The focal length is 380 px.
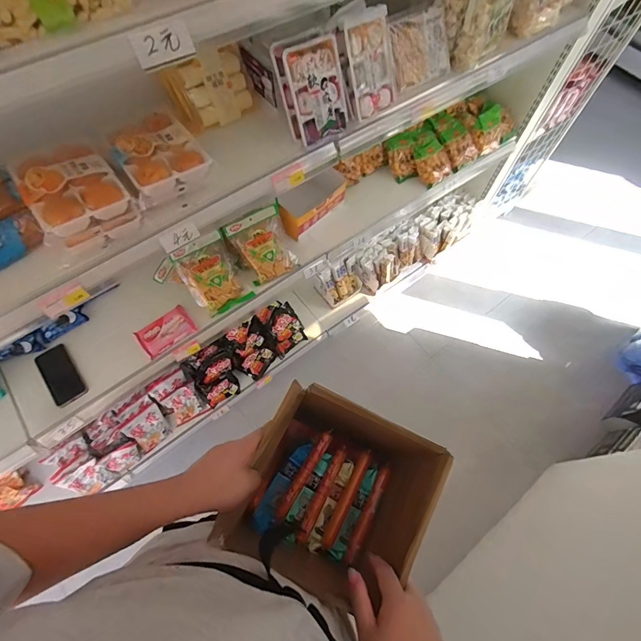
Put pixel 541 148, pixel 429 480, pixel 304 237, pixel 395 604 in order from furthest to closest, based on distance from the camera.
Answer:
pixel 541 148 → pixel 304 237 → pixel 429 480 → pixel 395 604

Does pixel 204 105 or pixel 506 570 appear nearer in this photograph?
pixel 204 105

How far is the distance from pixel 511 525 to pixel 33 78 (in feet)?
5.832

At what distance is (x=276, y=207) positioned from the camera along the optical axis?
1.075 m

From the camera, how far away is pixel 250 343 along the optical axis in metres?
1.498

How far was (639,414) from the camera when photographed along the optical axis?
1477 mm

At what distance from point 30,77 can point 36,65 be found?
15 mm

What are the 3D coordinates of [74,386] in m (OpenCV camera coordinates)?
(-0.630, 0.170, 0.963)

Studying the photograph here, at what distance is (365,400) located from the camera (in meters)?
1.941

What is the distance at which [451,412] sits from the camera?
72.75 inches

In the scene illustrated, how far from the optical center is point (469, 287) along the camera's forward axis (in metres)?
1.855

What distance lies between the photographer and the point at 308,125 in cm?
75.6

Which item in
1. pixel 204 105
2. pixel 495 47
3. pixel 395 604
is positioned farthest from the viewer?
pixel 495 47

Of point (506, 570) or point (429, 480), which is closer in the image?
point (429, 480)

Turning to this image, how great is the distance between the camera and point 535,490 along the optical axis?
144.7 centimetres

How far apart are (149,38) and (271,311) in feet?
3.727

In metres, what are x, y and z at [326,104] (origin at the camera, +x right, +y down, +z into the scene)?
(0.012, -0.435, 0.757)

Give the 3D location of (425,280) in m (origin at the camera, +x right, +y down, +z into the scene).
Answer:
(0.518, -0.197, 1.852)

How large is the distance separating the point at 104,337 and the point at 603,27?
171.8cm

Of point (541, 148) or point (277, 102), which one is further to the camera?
point (541, 148)

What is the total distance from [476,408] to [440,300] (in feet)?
1.798

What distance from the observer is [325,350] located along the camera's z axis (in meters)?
1.832

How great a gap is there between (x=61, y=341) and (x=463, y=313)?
1.625 meters
